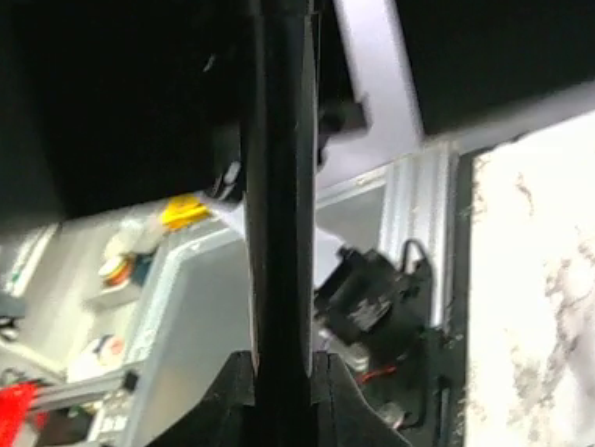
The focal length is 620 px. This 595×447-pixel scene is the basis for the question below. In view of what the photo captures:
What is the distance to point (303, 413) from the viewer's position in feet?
0.326

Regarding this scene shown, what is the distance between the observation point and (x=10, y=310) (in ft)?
6.594

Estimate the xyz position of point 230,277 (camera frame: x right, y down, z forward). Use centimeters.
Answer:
(-10.3, 8.4, 94.8)

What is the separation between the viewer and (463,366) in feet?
1.926

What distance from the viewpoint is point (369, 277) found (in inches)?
22.43

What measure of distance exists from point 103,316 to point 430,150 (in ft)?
6.866

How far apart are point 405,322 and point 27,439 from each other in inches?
29.76

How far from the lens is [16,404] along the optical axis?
1.042 meters

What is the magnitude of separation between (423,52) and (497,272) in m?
0.549

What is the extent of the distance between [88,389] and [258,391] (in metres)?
0.953

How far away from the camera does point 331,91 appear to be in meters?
0.170

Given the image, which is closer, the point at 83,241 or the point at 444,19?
the point at 444,19

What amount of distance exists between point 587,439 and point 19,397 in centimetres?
93.0

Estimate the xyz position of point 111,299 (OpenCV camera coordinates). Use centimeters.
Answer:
(-77.9, 32.0, 257.6)

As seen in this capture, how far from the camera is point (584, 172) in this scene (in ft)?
2.095

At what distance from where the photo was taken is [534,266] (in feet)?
1.987

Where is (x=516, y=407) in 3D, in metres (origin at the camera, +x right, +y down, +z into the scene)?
(0.194, 0.163, 0.526)

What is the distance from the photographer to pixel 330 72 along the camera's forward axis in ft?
0.562

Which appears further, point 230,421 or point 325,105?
point 325,105

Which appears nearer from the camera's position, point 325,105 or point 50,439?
point 325,105

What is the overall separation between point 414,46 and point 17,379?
92.01 inches

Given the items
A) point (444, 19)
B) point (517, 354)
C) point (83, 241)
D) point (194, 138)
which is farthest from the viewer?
point (83, 241)

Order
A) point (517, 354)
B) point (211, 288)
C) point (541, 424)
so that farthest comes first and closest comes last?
point (211, 288) → point (517, 354) → point (541, 424)
